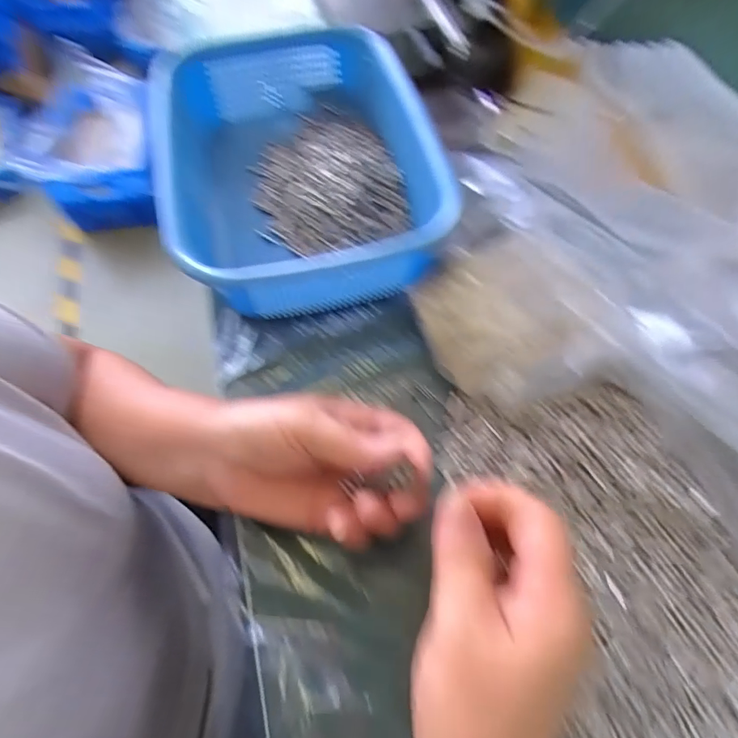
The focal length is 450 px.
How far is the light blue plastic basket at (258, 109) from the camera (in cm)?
39.3
